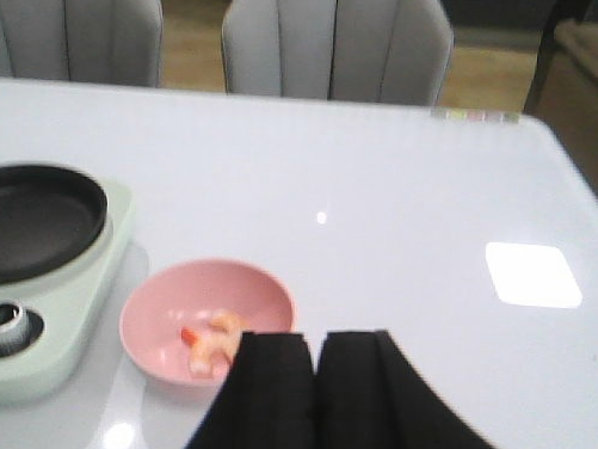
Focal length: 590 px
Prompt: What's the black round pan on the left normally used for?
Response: It's normally used for cooking food.

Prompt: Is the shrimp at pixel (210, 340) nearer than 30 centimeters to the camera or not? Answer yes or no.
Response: No

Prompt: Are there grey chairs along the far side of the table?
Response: Yes, there are grey chair backs along the far side.

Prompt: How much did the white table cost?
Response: Can't tell from the photo.

